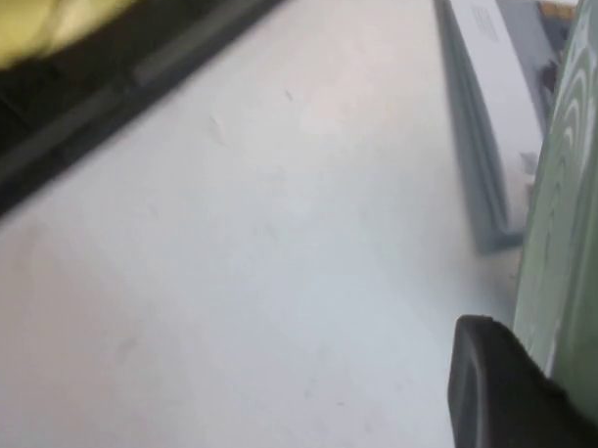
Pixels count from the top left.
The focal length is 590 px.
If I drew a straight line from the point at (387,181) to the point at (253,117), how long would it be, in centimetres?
I get 8.7 centimetres.
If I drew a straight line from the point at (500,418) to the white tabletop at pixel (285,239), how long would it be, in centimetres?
I get 24.8 centimetres.
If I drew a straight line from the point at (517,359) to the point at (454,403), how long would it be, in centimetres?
I get 2.7 centimetres.
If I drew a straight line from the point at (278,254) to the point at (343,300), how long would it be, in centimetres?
I get 4.3 centimetres.
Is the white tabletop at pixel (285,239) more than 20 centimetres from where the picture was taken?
Yes.
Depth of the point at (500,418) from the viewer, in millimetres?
About 75 millimetres.
